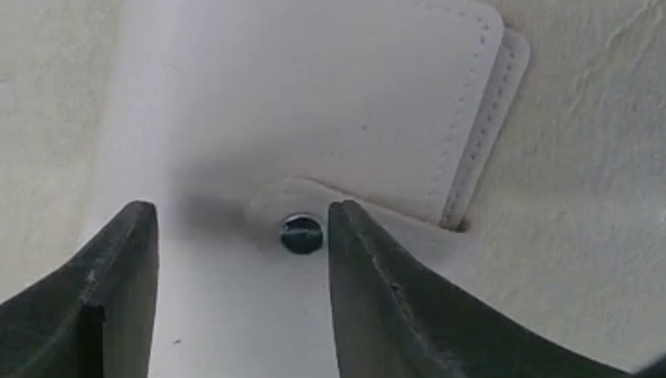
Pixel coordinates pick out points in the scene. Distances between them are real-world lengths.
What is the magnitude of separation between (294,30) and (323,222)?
45 millimetres

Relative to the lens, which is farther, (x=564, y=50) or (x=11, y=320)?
(x=564, y=50)

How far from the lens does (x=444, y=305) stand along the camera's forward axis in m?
0.096

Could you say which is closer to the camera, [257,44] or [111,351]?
[111,351]

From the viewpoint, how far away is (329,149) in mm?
175

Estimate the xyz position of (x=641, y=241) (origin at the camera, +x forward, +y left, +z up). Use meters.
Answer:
(0.183, -0.067, -0.011)

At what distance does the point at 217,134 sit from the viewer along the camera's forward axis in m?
0.174

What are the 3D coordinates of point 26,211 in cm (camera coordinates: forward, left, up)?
(18.2, 7.2, -0.5)

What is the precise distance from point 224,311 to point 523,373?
12.6 cm

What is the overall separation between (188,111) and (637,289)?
0.108 m

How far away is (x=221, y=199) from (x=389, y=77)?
0.047 m

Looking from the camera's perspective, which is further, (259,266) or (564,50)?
(259,266)

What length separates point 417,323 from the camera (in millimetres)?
90

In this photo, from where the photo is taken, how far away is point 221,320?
0.635 feet

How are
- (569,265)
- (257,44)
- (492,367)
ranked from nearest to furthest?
(492,367), (257,44), (569,265)

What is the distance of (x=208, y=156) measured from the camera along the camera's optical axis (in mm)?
176

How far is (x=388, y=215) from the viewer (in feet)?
0.594

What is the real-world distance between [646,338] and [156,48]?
129mm

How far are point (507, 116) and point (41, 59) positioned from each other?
0.101m

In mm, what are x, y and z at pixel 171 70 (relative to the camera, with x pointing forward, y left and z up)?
(168, 35, 26)

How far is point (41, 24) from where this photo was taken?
0.538ft

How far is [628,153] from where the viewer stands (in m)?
0.175

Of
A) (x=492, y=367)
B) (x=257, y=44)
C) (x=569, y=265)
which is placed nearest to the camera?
(x=492, y=367)
